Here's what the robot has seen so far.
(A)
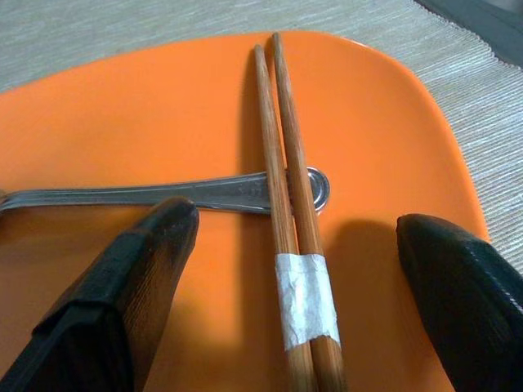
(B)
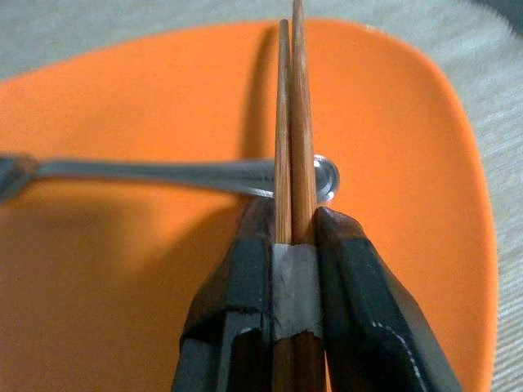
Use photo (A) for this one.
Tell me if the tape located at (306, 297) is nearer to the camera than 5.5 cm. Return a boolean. False
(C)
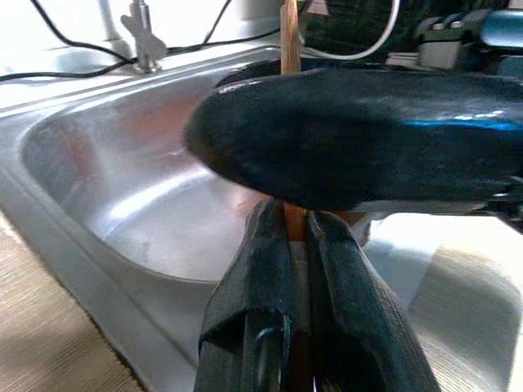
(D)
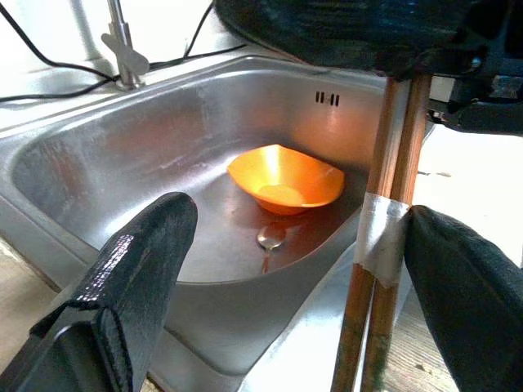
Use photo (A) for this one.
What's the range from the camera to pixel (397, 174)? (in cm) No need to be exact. 12 cm
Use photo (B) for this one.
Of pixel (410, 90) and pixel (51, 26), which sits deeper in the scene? Pixel (51, 26)
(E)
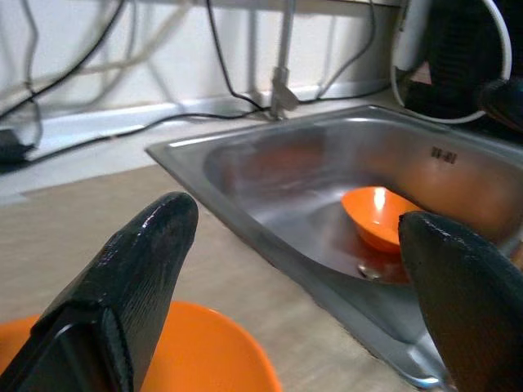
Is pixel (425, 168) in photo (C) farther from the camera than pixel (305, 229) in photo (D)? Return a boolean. False
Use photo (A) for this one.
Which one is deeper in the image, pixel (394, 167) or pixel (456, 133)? Pixel (456, 133)
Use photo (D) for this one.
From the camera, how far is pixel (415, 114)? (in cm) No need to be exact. 10 cm
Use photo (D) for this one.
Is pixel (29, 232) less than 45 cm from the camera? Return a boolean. True
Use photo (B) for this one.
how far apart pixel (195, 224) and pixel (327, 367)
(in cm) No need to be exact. 7 cm
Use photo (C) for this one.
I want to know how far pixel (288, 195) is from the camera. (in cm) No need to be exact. 8 cm
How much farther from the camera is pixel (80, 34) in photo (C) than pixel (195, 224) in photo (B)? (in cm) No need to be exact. 34 cm
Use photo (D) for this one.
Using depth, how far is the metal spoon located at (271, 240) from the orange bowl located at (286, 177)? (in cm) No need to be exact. 15 cm
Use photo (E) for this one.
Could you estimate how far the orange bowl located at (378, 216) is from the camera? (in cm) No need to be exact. 66 cm
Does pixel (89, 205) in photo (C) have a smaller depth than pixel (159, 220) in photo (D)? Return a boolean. False
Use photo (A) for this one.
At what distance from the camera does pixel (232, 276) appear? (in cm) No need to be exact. 11 cm
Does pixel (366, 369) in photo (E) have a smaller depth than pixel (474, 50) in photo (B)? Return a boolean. False
